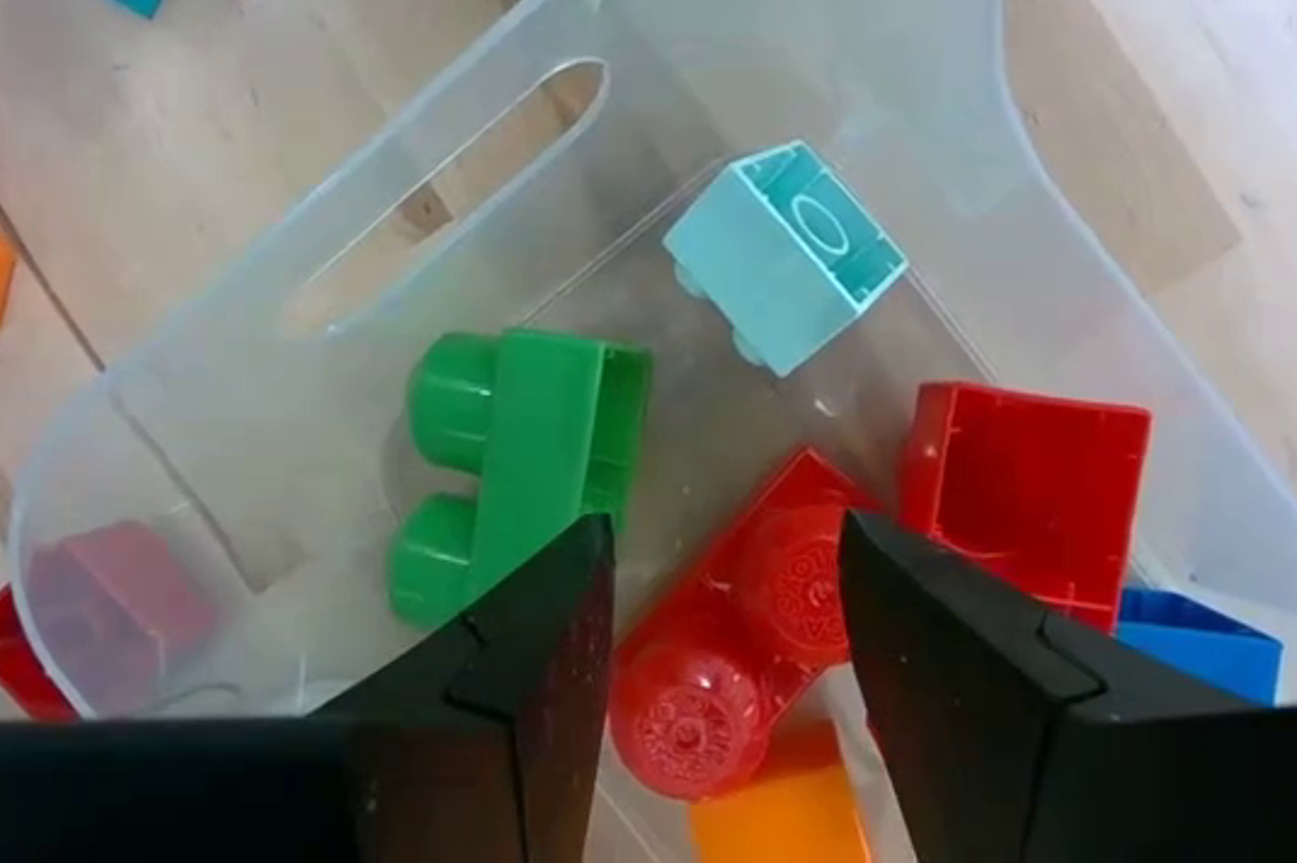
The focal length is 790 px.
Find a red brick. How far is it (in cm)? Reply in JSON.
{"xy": [730, 646], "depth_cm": 13.3}
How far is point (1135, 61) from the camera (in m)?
0.16
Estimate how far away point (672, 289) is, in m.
0.17
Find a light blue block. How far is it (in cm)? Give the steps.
Position in the image: (786, 253)
Endpoints: (715, 180), (844, 328)
Span in the image = √((844 - 715)² + (328 - 180)²) = 196 px
Real span ≈ 3.2 cm
Distance = focal length × real span / span in the image = 790 × 3.2 / 196 = 12.9 cm
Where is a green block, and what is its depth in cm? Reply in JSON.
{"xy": [512, 464], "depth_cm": 13.7}
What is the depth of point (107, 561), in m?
0.18
